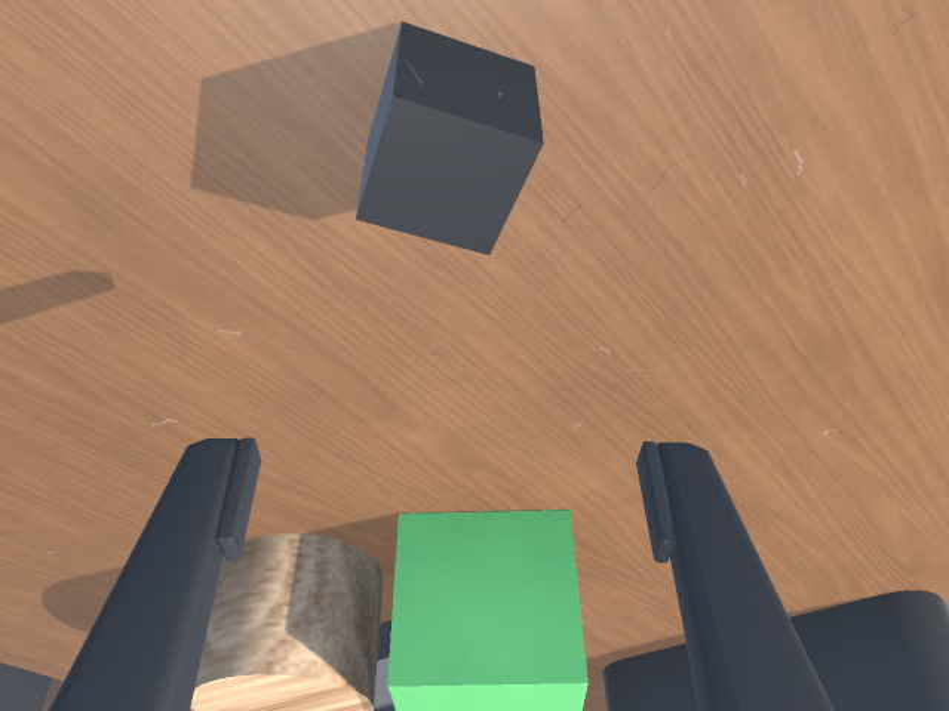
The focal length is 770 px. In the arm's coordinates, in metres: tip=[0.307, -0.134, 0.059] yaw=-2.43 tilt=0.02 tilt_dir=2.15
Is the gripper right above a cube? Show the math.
Cube: at (450, 141)
Where the gripper would land: (453, 222)
Error right in the image ≈ -0.001 m
Error up in the image ≈ 0.017 m
Image right, in the arm's axes = (cos(yaw), sin(yaw)) = (cos(-2.43), sin(-2.43)) = (-0.757, -0.653)
Image up, in the arm's axes = (-sin(yaw), cos(yaw)) = (0.653, -0.757)
Move = error right × image right + error up × image up = -0.001 × (-0.757, -0.653) + 0.017 × (0.653, -0.757) = (0.012, -0.012) m
Goal = tip + move = (0.307, -0.134) + (0.012, -0.012) = (0.319, -0.146) m
Length of the move = √(0.012² + (-0.012)²) = 0.017 m
Lined up (within 0.02 m)? 0.017 < 0.02, so yes
